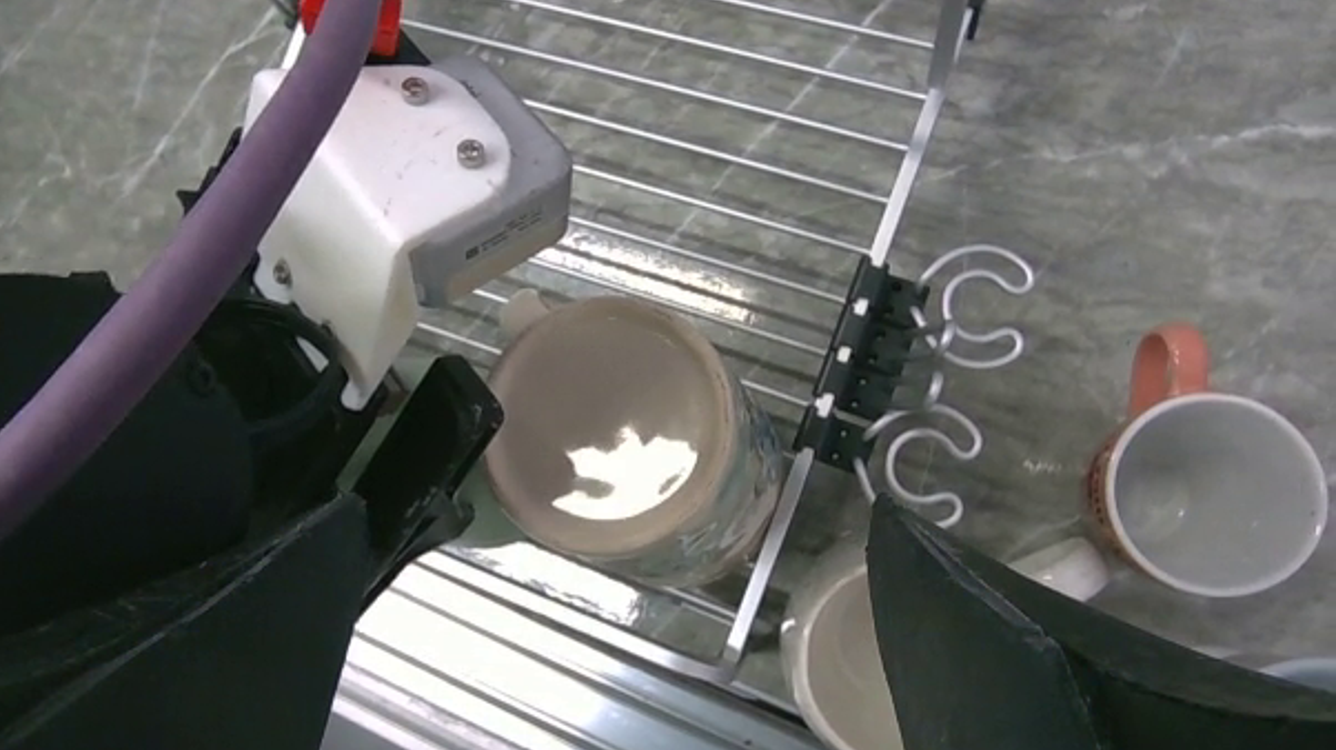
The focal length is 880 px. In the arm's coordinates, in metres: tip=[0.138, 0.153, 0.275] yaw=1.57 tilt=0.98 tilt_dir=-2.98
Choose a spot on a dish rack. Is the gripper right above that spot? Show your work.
Dish rack: pixel (737, 52)
Where the gripper would land: (706, 511)
Offset right in the image ≈ -0.016 m, ignoring height (the point only appears right of the landing spot because of the viewpoint)
Offset up in the image ≈ 0.224 m
Image right, in the arm's axes = (cos(yaw), sin(yaw)) = (cos(1.57), sin(1.57)) = (0.001, 1.000)
Image up, in the arm's axes = (-sin(yaw), cos(yaw)) = (-1.000, 0.001)
Move = offset right × image right + offset up × image up = -0.016 × (0.001, 1.000) + 0.224 × (-1.000, 0.001) = (-0.224, -0.016) m
Goal = tip + move = (0.138, 0.153) + (-0.224, -0.016) = (-0.086, 0.137) m
Distance to move = √((-0.224)² + (-0.016)²) = 0.225 m
Lined up (within 0.02 m)? 0.225 ≥ 0.02, so no
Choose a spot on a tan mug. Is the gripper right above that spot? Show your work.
Tan mug: pixel (633, 458)
Where the gripper would land: (706, 511)
Offset right in the image ≈ -0.020 m
Offset up in the image ≈ 0.014 m
Image right, in the arm's axes = (cos(yaw), sin(yaw)) = (cos(1.57), sin(1.57)) = (0.001, 1.000)
Image up, in the arm's axes = (-sin(yaw), cos(yaw)) = (-1.000, 0.001)
Move = offset right × image right + offset up × image up = -0.020 × (0.001, 1.000) + 0.014 × (-1.000, 0.001) = (-0.014, -0.020) m
Goal = tip + move = (0.138, 0.153) + (-0.014, -0.020) = (0.124, 0.133) m
Distance to move = √((-0.014)² + (-0.020)²) = 0.024 m
Lined up (within 0.02 m)? 0.024 ≥ 0.02, so no
